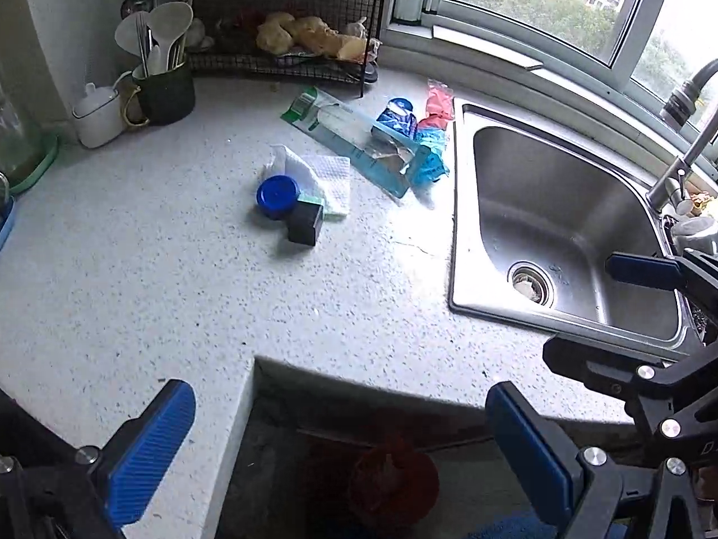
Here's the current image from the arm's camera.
To fit around the blue lid near [277, 194], the fingers should spread 0.044 m.
The camera is separated from the blue lid near [277, 194] by 0.328 m.
